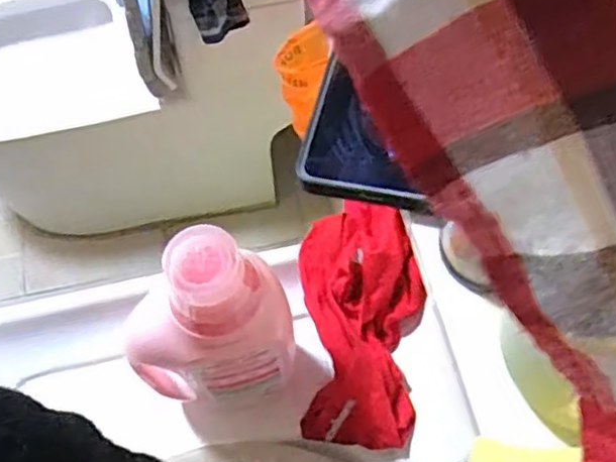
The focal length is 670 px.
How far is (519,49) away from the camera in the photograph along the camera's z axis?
0.109 meters

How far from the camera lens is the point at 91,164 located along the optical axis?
1230 millimetres

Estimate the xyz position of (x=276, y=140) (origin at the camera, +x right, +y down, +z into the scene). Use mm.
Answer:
(-63, -178, 1321)

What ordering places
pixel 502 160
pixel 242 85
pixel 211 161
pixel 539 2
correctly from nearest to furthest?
pixel 539 2, pixel 502 160, pixel 242 85, pixel 211 161

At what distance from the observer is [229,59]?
1074 millimetres

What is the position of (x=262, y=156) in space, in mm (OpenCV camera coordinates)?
(-93, -149, 1346)

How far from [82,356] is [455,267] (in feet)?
1.365

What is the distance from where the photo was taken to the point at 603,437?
0.155 m

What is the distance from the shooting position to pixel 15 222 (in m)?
1.464

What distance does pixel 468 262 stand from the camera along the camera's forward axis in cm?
31.2

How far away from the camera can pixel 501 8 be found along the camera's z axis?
106 mm

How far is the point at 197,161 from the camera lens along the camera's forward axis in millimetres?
1321

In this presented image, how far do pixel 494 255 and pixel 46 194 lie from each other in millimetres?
1286

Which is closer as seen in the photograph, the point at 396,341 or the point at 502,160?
the point at 502,160

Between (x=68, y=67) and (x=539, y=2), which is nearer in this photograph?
(x=539, y=2)

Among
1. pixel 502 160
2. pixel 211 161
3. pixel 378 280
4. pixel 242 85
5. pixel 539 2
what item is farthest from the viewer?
pixel 211 161

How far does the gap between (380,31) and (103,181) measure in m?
1.247

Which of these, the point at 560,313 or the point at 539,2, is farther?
the point at 560,313

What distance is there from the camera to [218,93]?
1152 millimetres

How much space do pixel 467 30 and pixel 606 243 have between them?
0.045 metres

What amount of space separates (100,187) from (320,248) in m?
0.823

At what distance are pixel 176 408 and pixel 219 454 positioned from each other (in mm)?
76

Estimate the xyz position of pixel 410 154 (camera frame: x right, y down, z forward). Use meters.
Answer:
(0.020, -0.015, 0.129)
